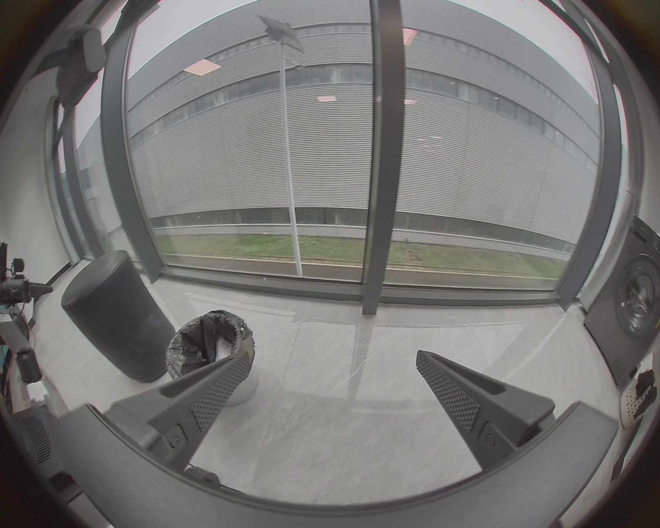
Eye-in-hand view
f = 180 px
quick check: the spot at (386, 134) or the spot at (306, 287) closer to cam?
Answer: The closer one is the spot at (386, 134).
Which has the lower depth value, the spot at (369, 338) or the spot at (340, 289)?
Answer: The spot at (369, 338).
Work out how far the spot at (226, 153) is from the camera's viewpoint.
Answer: Estimated at 623 mm.
